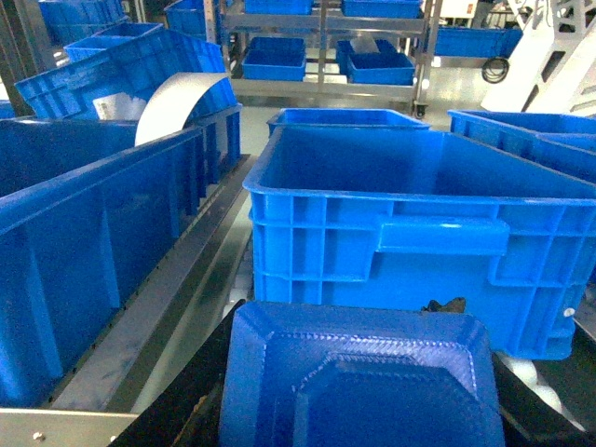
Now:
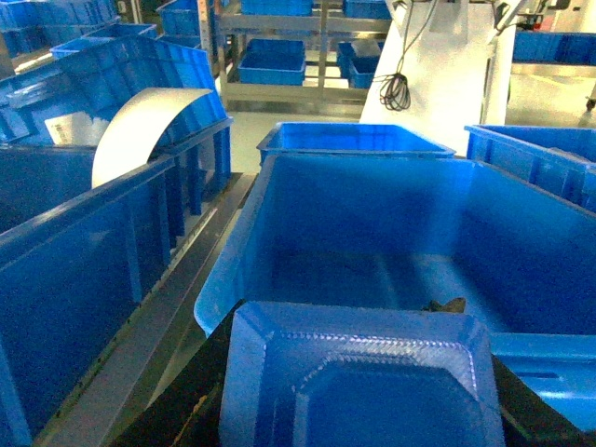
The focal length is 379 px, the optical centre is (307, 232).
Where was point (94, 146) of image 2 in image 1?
[134, 120]
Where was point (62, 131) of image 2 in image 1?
[107, 109]
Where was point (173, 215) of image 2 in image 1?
[198, 178]
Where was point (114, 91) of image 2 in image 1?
[150, 76]
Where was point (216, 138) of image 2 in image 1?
[229, 120]
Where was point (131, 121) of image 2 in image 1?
[167, 98]
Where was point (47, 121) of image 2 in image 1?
[94, 100]
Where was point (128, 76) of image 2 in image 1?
[161, 64]
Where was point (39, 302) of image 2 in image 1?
[124, 210]
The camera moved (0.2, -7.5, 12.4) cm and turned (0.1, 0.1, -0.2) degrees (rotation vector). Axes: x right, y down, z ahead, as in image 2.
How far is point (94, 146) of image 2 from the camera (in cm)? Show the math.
Same point in image 1: (134, 120)
Lens distortion: small
With the camera's turn undone = (134, 120) rotated by (-0.1, -0.1, 0.2) degrees = (134, 120)
Disparity in x = 134 - 94 = 40 px
Pixels from centre = 134 - 307 = -173 px
Depth = (focal length * move right - pixels from centre * move ahead) / disparity = (379 * 0.2 - (-173) * 12.4) / 40 = (75.8 - (-2145.2)) / 40 = 2221 / 40 = 55.5 cm
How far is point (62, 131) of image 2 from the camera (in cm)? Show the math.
Same point in image 1: (107, 109)
Lens distortion: small
With the camera's turn undone = (107, 109) rotated by (-0.1, -0.1, 0.2) degrees = (107, 109)
Disparity in x = 107 - 62 = 45 px
Pixels from centre = 107 - 307 = -200 px
Depth = (focal length * move right - pixels from centre * move ahead) / disparity = (379 * 0.2 - (-200) * 12.4) / 45 = (75.8 - (-2480)) / 45 = 2555.8 / 45 = 56.8 cm
